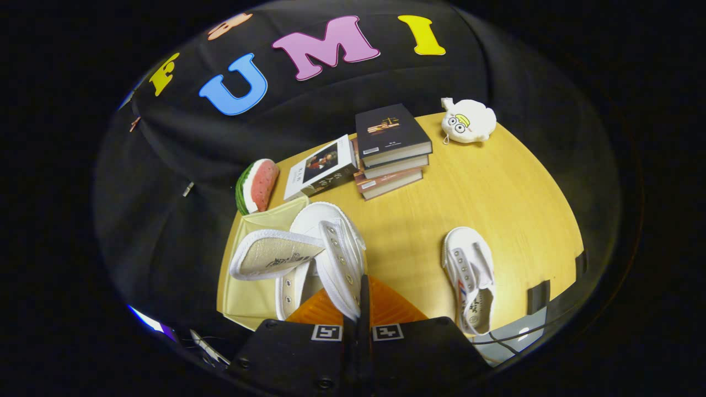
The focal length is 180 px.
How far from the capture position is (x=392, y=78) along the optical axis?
22.26 inches

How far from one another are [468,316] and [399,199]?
335 millimetres

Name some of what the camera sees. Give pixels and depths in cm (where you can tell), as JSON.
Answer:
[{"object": "white canvas shoe", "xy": [331, 251]}, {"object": "white plush toy", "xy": [468, 121], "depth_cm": 39.2}, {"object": "leaning book", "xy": [320, 168], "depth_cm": 51.4}, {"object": "wooden table", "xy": [496, 187], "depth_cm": 34.7}, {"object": "watermelon-slice toy", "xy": [257, 186], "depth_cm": 59.4}, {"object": "orange ribbed panel", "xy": [392, 306], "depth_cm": 8.9}]

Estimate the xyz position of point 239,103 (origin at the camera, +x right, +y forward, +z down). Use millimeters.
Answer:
(-544, 559, -534)

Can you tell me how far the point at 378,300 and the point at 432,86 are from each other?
2.966ft

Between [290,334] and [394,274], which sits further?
[394,274]

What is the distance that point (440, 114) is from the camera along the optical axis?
1.977ft

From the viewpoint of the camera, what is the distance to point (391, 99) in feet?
2.154

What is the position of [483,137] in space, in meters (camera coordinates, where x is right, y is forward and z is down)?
(0.363, 0.395, -0.225)

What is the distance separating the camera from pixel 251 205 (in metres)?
0.570

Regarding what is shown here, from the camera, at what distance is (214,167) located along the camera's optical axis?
0.804m

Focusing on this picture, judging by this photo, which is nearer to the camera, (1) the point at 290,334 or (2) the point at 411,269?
(1) the point at 290,334

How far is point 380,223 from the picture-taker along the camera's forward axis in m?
0.416

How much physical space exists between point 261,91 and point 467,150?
837mm

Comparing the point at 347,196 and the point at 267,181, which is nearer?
the point at 347,196

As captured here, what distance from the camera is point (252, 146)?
2.540 feet

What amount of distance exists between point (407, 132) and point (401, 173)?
12.1cm

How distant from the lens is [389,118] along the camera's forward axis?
1.531ft
